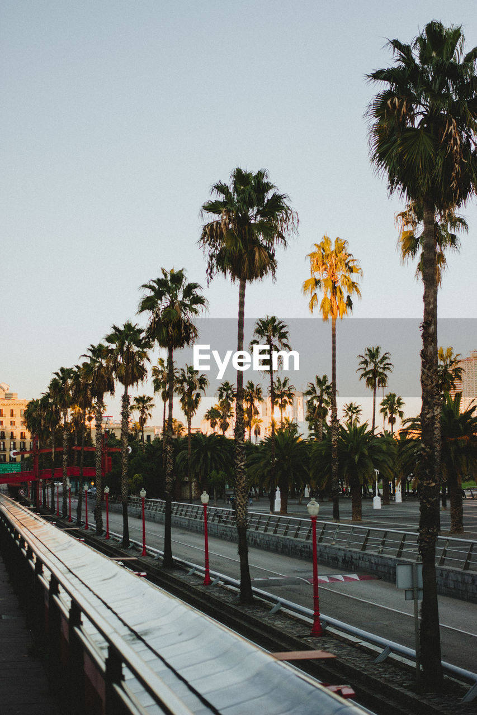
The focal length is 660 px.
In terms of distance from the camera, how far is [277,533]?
3756 cm

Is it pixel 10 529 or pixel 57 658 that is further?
pixel 10 529

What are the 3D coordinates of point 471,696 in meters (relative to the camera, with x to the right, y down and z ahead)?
(3.98, 5.81, 11.27)

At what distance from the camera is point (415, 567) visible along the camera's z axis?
12.5 meters

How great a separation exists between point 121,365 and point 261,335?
1809 cm

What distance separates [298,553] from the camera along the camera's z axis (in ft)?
108

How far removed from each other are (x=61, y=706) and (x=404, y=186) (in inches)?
487

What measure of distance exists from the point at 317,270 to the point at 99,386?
17.1 metres

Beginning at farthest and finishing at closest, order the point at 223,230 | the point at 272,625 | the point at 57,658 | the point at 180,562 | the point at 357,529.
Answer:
1. the point at 357,529
2. the point at 180,562
3. the point at 223,230
4. the point at 272,625
5. the point at 57,658

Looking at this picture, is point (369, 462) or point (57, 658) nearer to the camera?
point (57, 658)

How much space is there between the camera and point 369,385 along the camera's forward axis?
67.8 metres

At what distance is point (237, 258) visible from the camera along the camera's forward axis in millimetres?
23812

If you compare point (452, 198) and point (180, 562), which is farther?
point (180, 562)

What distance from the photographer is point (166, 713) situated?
3.44 metres

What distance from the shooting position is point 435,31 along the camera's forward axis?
14.8m

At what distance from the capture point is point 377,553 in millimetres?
27016

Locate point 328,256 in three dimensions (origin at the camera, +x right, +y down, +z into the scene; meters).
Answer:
(6.12, -6.86, 44.72)

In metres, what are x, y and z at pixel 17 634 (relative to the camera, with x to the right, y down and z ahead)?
(-3.68, 4.63, 10.98)

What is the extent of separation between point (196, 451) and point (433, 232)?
182 feet

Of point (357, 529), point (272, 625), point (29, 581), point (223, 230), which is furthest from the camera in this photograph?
point (357, 529)

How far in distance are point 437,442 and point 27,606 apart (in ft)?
29.4

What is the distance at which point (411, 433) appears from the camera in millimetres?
33250

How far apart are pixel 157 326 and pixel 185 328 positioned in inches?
53.7
